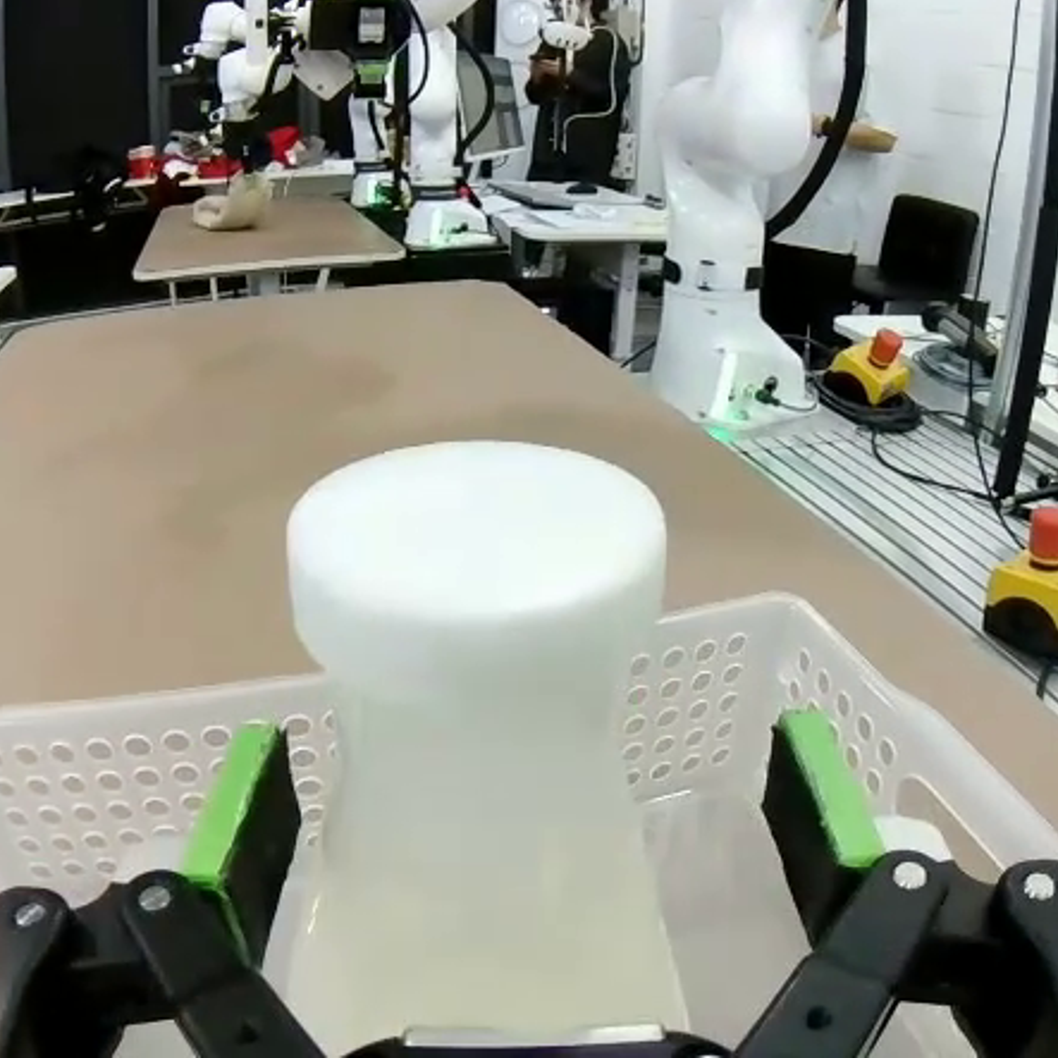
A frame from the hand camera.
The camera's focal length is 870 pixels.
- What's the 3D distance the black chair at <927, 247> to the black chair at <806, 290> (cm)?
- About 60.6 centimeters
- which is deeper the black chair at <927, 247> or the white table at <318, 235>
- The black chair
